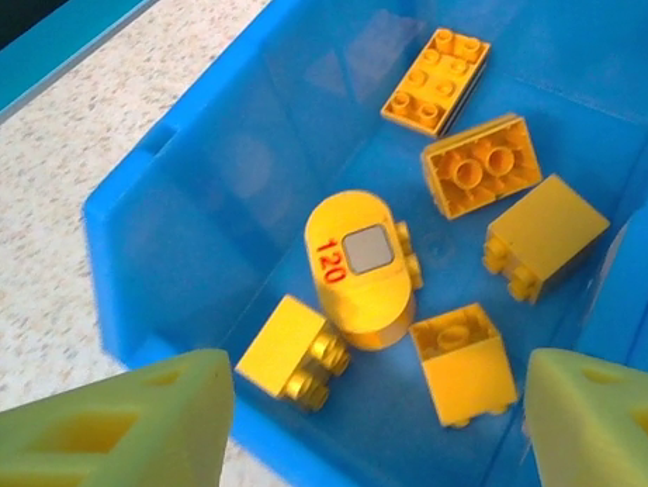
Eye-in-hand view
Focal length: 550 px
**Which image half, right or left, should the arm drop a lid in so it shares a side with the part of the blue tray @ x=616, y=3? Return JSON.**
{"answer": "right"}

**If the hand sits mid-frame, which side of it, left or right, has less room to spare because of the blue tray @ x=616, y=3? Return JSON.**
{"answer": "right"}

